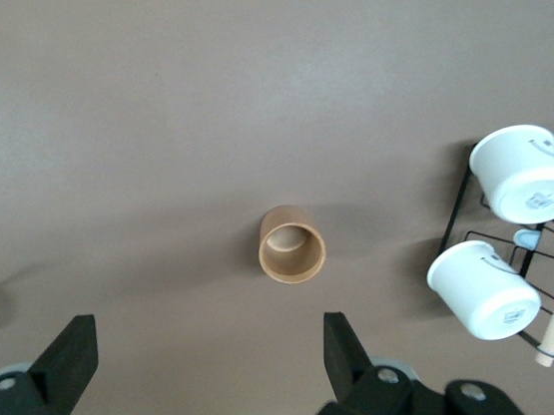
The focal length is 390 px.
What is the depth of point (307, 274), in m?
0.485
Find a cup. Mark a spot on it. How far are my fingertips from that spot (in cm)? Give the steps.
Where the fingertips would meet: pixel (211, 317), depth ≈ 16.4 cm
Cup: pixel (492, 300), depth ≈ 43.2 cm
Forward = object depth − fingertip depth = 43.2 − 16.4 = 26.8 cm
Right of the fingertips ≈ 29.9 cm
Down from the fingertips ≈ 8.0 cm
Distance = √(forward² + right² + down²) = √(26.8² + 29.9² + 8.0²) = 40.9 cm
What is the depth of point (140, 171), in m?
0.608
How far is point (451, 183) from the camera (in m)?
0.579
